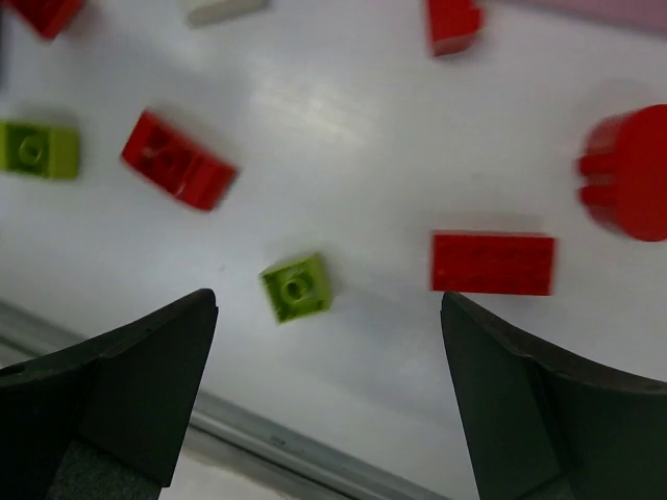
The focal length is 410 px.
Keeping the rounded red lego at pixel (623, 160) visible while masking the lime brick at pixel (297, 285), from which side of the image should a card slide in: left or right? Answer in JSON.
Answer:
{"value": "left"}
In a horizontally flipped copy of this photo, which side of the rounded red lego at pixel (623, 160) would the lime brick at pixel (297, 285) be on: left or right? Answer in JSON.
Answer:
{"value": "right"}
